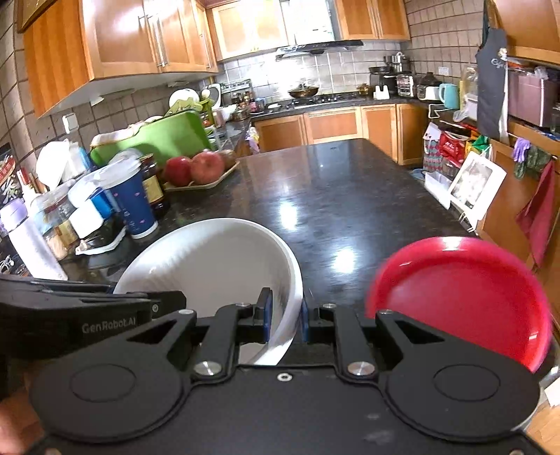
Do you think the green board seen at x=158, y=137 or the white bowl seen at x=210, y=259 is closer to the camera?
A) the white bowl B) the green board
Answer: A)
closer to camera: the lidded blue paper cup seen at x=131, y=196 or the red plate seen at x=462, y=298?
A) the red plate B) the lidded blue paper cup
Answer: A)
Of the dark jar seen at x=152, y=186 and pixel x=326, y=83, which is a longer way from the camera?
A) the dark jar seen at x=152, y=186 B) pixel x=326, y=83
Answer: B)
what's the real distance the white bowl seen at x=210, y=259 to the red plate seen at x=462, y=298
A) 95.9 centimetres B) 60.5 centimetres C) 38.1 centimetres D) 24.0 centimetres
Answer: D)
